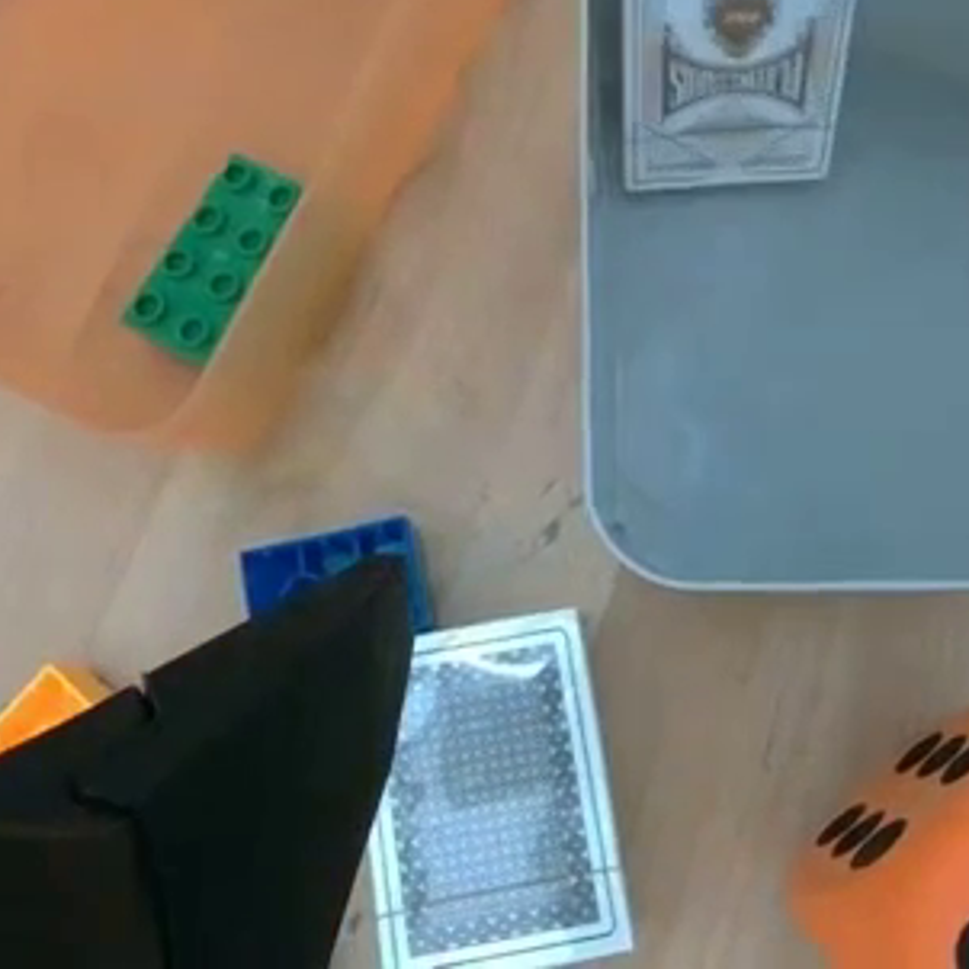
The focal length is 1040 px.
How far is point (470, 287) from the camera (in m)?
0.335
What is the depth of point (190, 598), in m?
0.308
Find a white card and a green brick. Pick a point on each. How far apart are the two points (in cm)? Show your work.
White card: pixel (736, 43), depth ≈ 29.7 cm
Green brick: pixel (213, 248), depth ≈ 31.5 cm
Offset across the image ≈ 16.7 cm
Depth offset = 31.5 - 29.7 = 1.8 cm
Straight-line distance = √(offset across the image² + depth offset²) = √(16.7² + 1.8²) = 16.8 cm
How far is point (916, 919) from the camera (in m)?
0.218
